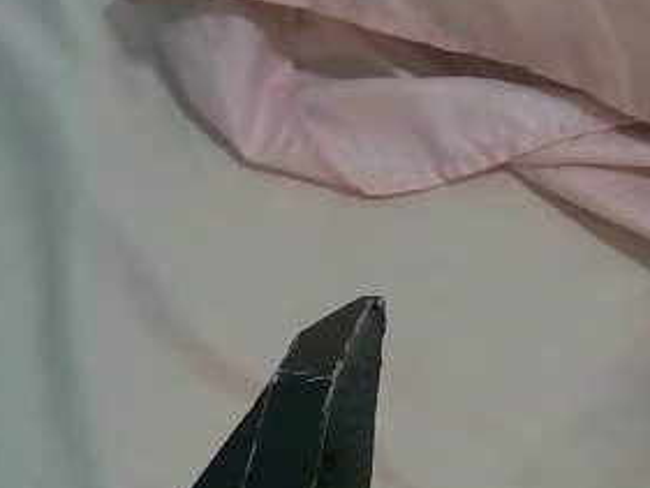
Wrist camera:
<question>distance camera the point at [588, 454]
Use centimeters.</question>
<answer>Around 34.1cm.</answer>
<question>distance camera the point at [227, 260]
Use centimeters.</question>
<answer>Around 39.6cm.</answer>
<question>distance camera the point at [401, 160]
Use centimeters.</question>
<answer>Around 39.4cm.</answer>
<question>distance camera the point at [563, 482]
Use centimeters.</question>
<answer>Around 33.9cm.</answer>
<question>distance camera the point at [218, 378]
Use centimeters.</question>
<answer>Around 37.6cm.</answer>
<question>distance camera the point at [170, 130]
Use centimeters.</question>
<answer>Around 42.7cm.</answer>
